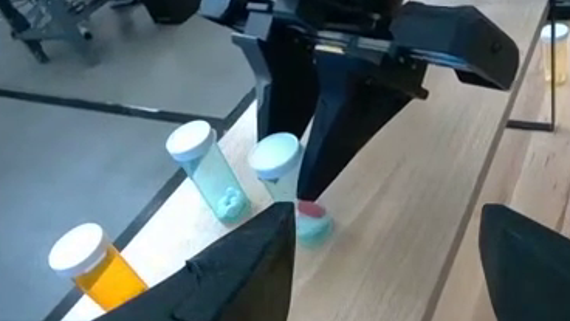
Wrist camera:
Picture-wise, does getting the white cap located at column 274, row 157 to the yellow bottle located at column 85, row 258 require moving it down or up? down
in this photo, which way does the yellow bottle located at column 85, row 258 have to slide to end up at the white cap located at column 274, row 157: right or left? right
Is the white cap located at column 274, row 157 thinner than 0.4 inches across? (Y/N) N
